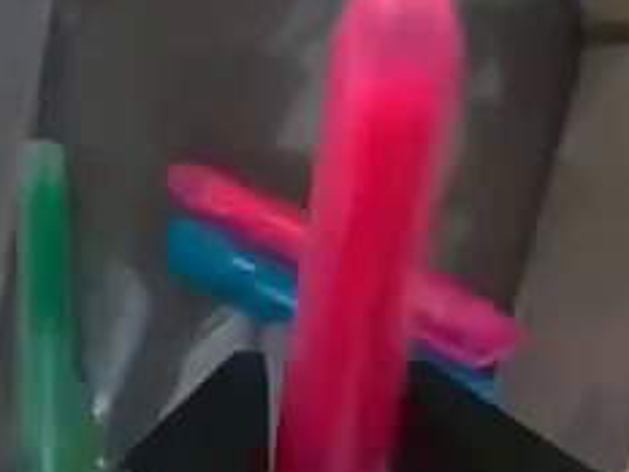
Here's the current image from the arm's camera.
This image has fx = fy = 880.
What's the camera depth reading for the pink marker at [370, 218]?
Answer: about 84 millimetres
What's the camera depth reading for point [413, 391]?
Answer: about 96 millimetres
What's the camera depth reading for point [540, 307]?
Answer: about 219 millimetres
